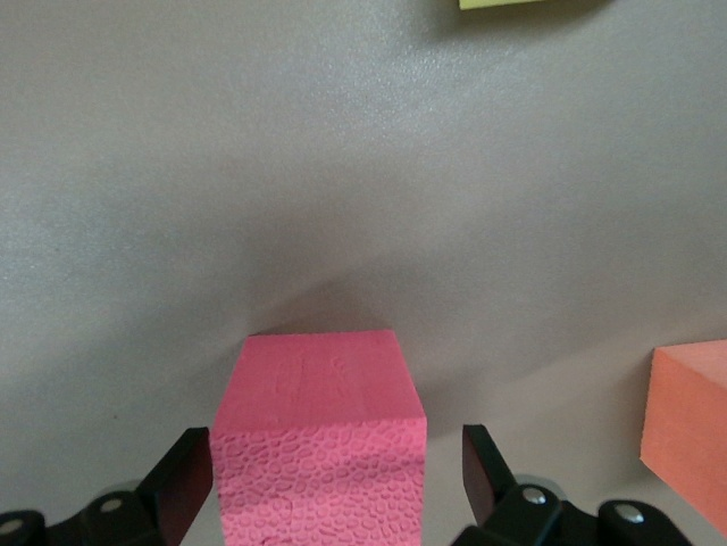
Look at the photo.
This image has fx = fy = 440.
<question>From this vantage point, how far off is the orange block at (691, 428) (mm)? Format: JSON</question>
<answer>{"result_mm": 180}</answer>
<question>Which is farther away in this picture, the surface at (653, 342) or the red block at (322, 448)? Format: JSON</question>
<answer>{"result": "surface at (653, 342)"}</answer>
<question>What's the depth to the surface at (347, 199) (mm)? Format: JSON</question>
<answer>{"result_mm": 163}</answer>
